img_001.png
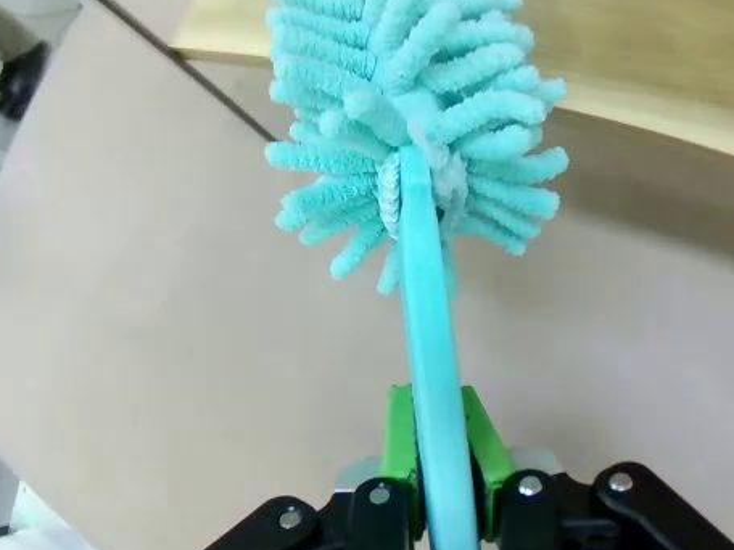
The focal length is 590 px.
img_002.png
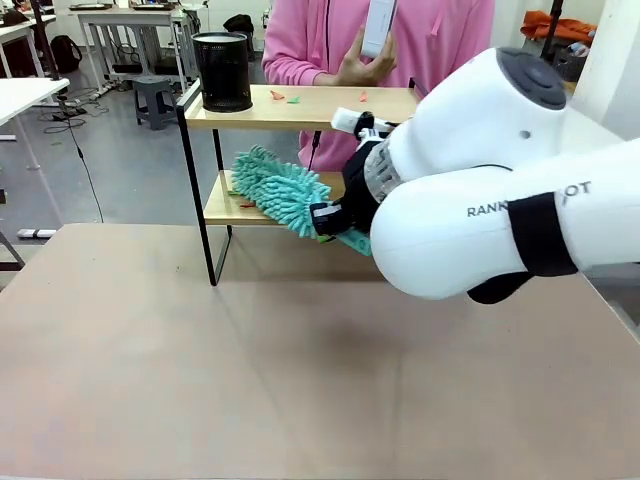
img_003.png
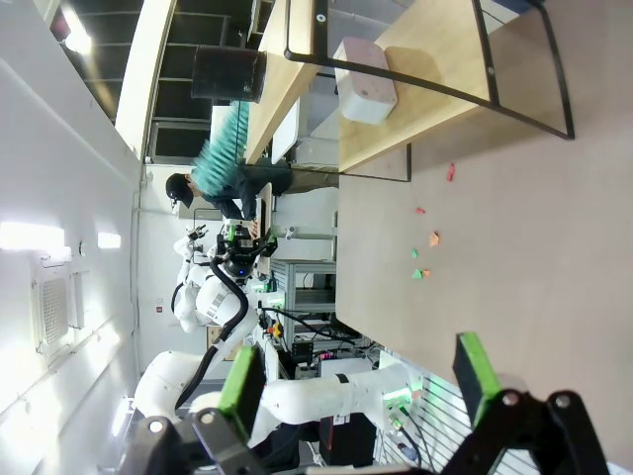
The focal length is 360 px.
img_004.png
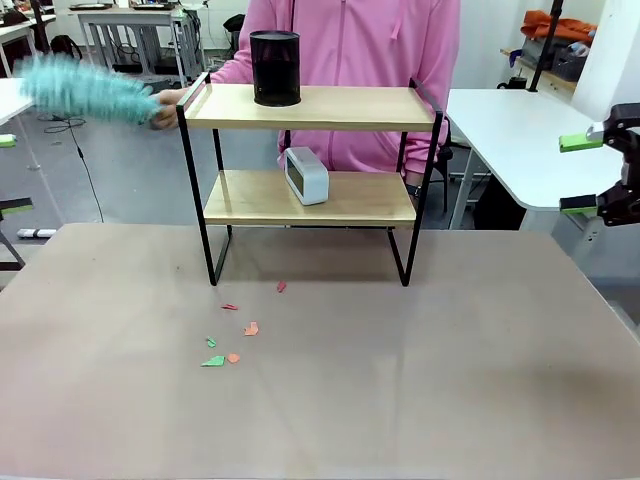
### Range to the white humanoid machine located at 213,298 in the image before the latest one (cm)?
90.6

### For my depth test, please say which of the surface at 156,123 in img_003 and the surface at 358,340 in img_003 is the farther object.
surface at 156,123 in img_003

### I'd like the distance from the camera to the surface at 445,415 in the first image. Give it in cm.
11.4

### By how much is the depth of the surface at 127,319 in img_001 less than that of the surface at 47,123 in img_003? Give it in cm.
173.6

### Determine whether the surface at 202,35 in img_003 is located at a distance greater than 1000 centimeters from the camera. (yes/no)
no

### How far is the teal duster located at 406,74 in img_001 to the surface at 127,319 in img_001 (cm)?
39.3

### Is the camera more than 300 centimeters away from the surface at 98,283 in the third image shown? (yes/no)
yes

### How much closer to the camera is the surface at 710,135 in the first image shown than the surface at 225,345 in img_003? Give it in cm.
72.3

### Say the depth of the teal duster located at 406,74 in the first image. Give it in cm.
13.4

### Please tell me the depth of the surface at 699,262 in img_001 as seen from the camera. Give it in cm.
31.5

